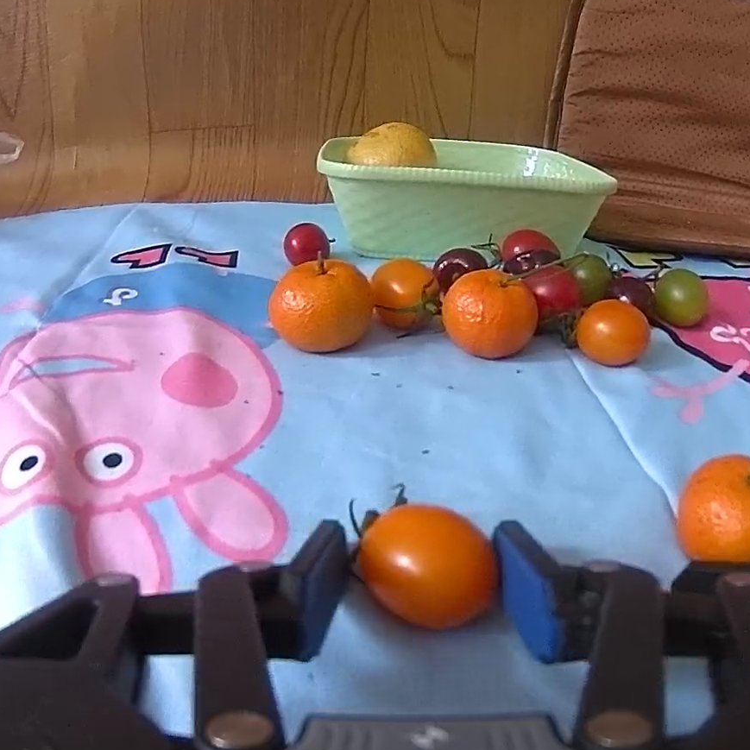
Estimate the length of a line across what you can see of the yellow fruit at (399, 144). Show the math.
Actual size ≈ 5.8 cm
Opposite edges: (349, 144), (433, 144)
Size in pixels = 433 - 349 = 84 px
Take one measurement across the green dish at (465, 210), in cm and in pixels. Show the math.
Actual size ≈ 15.1 cm
Opposite edges: (332, 193), (597, 211)
Size in pixels = √((597 - 332)² + (211 - 193)²) = 266 px
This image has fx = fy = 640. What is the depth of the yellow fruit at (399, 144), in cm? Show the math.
Distance from the camera = focal length · actual size / size in pixels = 640 · 5.8 / 84 = 44.2 cm
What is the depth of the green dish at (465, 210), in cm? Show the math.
Distance from the camera = focal length · actual size / size in pixels = 640 · 15.1 / 266 = 36.3 cm
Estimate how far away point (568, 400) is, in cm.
24.3
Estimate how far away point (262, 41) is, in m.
0.439
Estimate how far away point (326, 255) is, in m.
0.339
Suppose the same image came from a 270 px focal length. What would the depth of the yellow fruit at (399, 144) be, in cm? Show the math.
Distance from the camera = focal length · actual size / size in pixels = 270 · 5.8 / 84 = 18.6 cm
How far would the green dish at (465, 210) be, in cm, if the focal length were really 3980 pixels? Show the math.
Distance from the camera = focal length · actual size / size in pixels = 3980 · 15.1 / 266 = 225.9 cm
